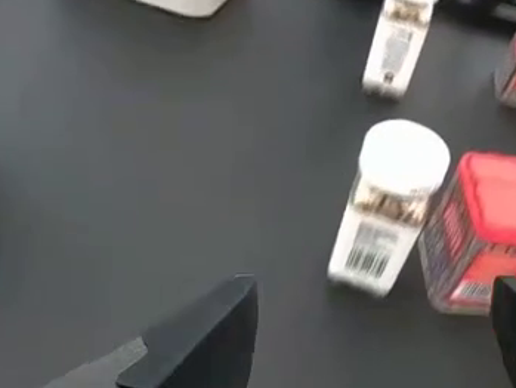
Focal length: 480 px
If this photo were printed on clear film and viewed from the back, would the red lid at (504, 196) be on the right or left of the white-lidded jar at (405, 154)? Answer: left
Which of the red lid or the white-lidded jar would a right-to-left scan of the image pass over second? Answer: the white-lidded jar
